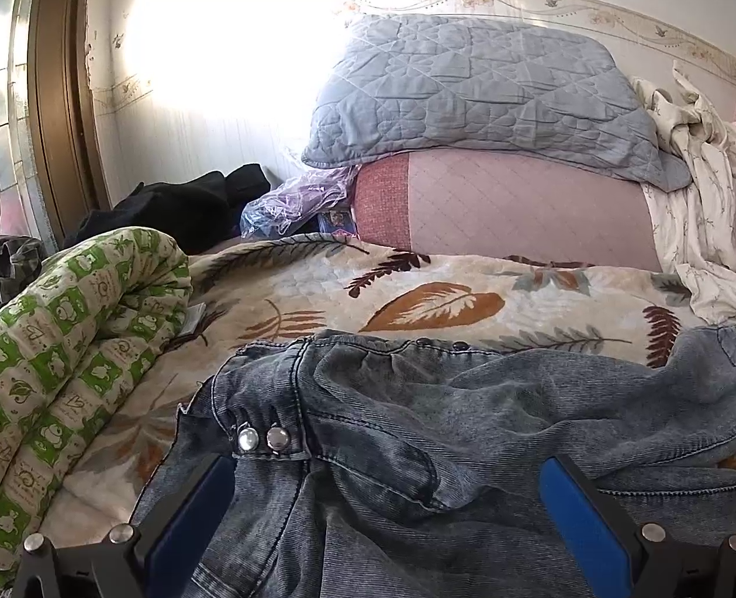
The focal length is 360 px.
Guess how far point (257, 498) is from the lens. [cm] 19.4
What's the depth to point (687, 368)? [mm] 218
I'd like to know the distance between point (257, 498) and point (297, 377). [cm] 8.5
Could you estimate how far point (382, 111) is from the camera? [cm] 51.8
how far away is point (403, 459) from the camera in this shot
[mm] 197
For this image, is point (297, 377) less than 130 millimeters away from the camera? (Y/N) N
